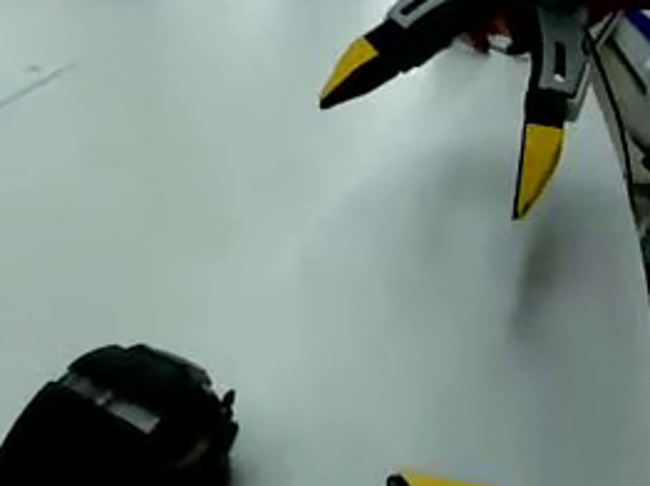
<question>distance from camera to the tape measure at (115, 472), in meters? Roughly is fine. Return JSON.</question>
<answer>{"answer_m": 0.12}</answer>
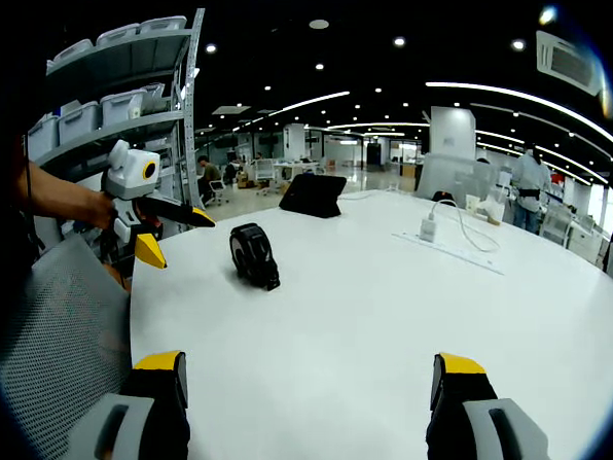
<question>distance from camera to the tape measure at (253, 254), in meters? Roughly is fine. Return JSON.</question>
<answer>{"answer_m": 0.31}</answer>
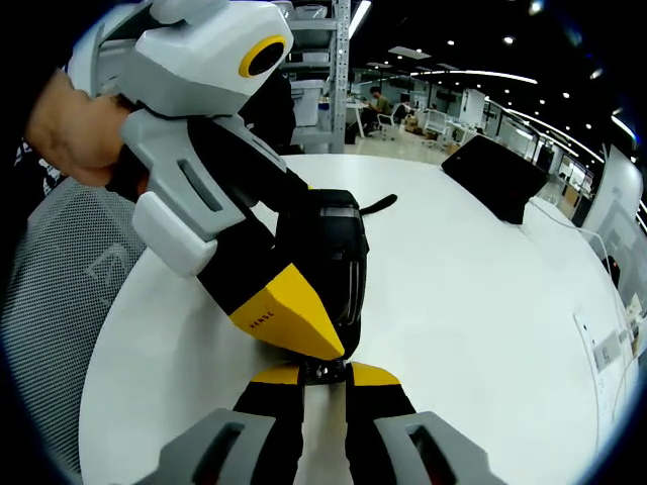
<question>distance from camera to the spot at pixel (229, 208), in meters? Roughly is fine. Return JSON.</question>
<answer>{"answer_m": 0.07}</answer>
